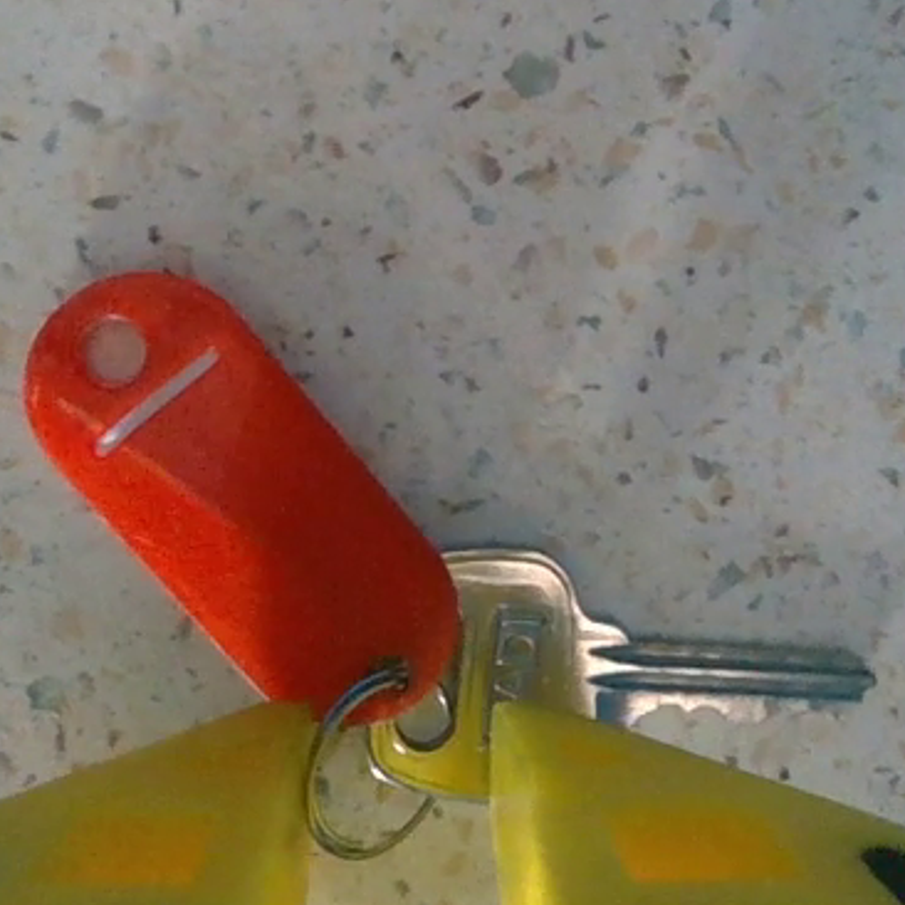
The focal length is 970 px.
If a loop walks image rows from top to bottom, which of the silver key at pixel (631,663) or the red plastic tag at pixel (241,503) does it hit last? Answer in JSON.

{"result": "the silver key"}

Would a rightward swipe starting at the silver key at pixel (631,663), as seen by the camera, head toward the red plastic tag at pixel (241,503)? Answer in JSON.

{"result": "no"}

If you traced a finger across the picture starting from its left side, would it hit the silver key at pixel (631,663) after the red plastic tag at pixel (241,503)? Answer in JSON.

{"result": "yes"}

